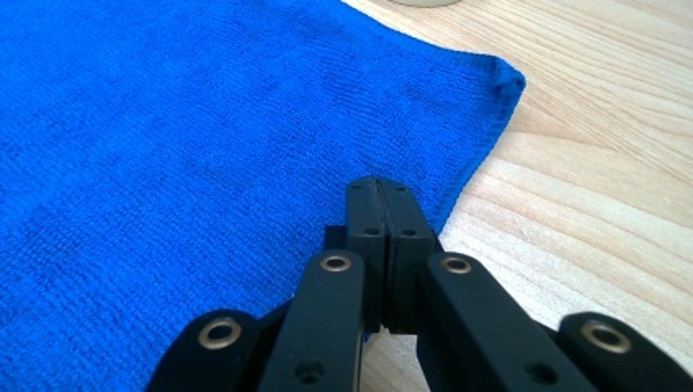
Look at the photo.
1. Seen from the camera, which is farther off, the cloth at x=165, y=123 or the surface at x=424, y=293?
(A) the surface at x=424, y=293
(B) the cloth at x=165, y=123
B
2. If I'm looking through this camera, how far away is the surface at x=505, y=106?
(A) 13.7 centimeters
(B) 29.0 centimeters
A
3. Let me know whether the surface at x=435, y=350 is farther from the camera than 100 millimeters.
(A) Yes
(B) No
B
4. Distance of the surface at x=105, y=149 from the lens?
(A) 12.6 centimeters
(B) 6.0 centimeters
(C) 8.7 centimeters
A
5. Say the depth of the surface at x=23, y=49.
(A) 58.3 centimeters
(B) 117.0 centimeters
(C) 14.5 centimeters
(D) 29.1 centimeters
C
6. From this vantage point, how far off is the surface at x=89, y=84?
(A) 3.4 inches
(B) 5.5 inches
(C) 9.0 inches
B
